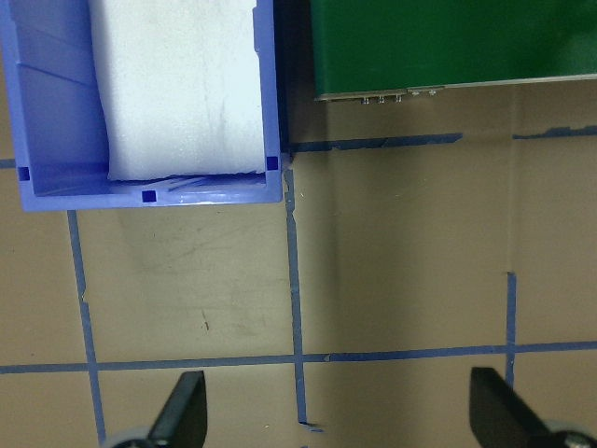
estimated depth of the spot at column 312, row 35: 37.8 cm.
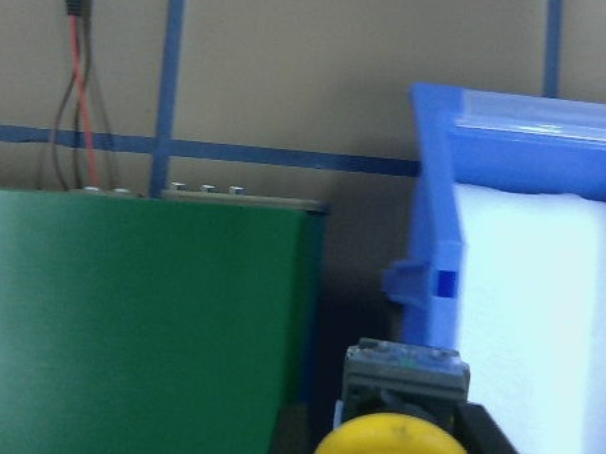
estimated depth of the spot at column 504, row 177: 34.1 cm.
